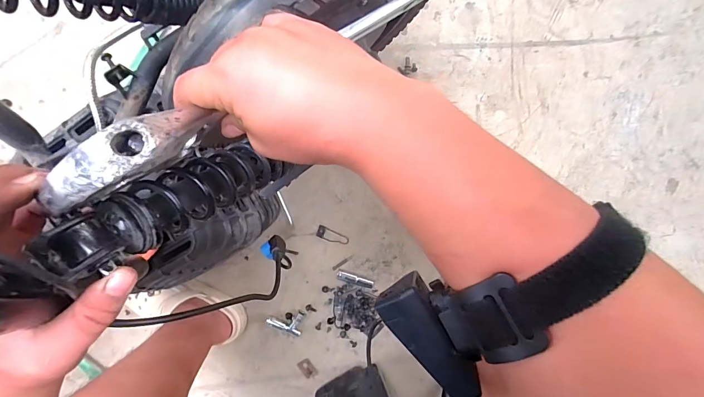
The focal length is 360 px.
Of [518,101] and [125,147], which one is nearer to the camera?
[125,147]

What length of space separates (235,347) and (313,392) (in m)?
0.20

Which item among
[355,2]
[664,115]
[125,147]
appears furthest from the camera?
[664,115]

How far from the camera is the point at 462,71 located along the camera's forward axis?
2.263 feet

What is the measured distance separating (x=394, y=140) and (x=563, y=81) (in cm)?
67.2

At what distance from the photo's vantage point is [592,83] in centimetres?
68.4

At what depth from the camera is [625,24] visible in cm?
66.6

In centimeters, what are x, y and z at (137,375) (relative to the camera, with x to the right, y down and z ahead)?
(-26.9, 22.2, 44.8)

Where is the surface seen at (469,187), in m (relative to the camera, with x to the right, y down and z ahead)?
(0.053, -0.005, 0.162)

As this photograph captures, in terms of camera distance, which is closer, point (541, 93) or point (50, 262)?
point (50, 262)

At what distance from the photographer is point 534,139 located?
0.70 meters

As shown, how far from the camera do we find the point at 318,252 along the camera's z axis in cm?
75.6

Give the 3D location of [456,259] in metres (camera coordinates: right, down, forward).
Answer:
(0.049, 0.029, 0.168)

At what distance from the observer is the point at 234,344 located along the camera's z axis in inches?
30.55

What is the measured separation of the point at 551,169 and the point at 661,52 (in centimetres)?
28.6

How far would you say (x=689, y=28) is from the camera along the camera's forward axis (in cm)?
66.1

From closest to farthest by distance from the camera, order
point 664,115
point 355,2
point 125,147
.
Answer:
point 125,147 → point 355,2 → point 664,115

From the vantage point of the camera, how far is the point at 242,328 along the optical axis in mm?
764

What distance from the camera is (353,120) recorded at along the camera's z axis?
178mm

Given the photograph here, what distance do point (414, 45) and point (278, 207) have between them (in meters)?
0.41

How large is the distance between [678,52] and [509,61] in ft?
1.00

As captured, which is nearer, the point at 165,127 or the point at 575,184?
the point at 165,127

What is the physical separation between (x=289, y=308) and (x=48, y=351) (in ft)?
1.94
